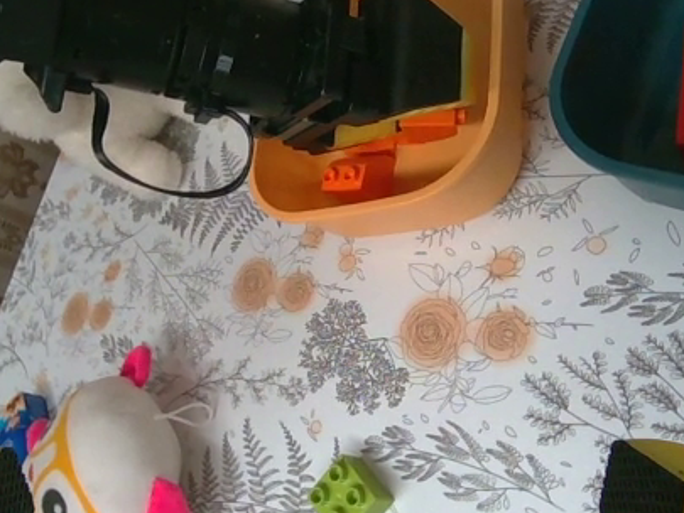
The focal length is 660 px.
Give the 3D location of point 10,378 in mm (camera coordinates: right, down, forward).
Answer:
(-315, 116, 614)

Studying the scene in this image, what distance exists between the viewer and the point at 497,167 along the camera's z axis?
340 mm

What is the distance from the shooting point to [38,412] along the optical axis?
54.6cm

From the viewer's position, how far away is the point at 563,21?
388 millimetres

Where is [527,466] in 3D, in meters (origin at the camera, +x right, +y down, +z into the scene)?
(0.087, 0.099, 0.321)

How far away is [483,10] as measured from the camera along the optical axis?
0.42 meters

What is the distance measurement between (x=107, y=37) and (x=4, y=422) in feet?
1.37

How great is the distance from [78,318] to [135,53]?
0.38m

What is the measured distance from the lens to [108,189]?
0.62 metres

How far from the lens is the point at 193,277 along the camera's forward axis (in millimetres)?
506

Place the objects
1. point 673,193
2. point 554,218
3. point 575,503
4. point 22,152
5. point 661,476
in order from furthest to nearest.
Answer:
point 22,152
point 554,218
point 575,503
point 673,193
point 661,476

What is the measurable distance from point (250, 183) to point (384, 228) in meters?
0.09

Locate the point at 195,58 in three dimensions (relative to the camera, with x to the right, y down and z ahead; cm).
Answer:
(-6.2, -8.3, 27.0)

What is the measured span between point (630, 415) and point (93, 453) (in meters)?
0.29

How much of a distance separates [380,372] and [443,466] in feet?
0.21

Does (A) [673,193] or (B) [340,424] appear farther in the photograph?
(B) [340,424]

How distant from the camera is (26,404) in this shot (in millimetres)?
543

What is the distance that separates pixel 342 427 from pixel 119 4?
256 millimetres

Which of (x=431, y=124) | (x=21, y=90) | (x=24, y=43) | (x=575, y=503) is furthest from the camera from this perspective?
(x=21, y=90)

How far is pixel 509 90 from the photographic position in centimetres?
33.9

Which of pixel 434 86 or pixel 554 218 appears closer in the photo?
pixel 434 86

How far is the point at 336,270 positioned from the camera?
426 mm

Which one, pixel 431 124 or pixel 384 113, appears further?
pixel 431 124
